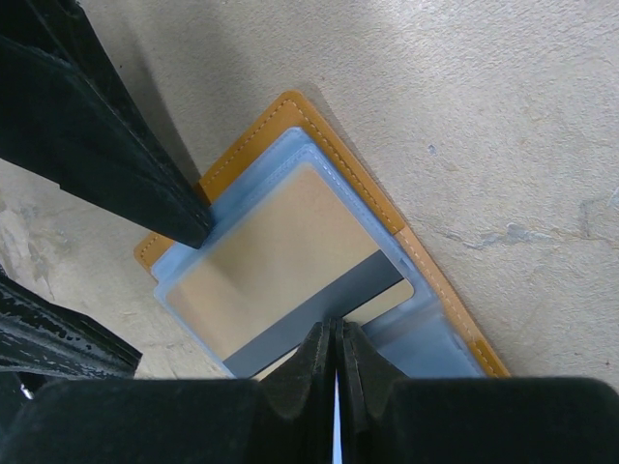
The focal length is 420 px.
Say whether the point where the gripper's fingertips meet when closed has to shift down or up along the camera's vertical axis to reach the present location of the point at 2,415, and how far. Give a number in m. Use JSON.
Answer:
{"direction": "down", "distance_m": 0.074}

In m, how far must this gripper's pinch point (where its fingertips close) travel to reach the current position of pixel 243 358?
0.04

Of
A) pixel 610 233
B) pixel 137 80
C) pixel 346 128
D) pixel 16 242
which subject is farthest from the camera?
pixel 16 242

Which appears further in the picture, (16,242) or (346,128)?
(16,242)

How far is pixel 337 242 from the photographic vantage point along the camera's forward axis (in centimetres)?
14.1

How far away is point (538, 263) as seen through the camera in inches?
4.83

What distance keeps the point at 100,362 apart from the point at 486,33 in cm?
13.7

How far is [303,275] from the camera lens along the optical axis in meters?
0.15

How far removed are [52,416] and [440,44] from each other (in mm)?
125

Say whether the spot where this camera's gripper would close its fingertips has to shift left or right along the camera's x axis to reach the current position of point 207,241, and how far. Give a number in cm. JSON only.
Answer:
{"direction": "left", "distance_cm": 4.7}

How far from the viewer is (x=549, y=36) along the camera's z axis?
108mm

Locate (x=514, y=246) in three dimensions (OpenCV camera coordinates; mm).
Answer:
(63, 5, 125)

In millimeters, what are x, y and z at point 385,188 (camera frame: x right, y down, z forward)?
(25, -14, 137)

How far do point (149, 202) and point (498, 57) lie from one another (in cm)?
12.0

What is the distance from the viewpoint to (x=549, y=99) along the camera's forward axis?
11.1cm

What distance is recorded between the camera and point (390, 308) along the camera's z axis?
0.14 meters

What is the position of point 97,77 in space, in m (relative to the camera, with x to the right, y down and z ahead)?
(-0.060, -0.044, 0.125)

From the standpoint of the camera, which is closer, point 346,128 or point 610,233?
point 610,233

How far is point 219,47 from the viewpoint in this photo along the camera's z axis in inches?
5.89

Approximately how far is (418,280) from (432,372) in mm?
33

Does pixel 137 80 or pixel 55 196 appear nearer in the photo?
pixel 137 80

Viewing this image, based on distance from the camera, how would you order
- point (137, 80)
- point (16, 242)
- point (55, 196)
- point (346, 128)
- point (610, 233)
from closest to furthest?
1. point (610, 233)
2. point (346, 128)
3. point (137, 80)
4. point (55, 196)
5. point (16, 242)

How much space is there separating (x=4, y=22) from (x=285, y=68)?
7.6 centimetres

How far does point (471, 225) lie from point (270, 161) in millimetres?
69

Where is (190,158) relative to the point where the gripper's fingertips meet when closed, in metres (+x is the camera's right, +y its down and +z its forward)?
(-0.055, -0.066, 0.021)

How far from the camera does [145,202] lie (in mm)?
149

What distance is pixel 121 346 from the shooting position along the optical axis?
0.12 meters
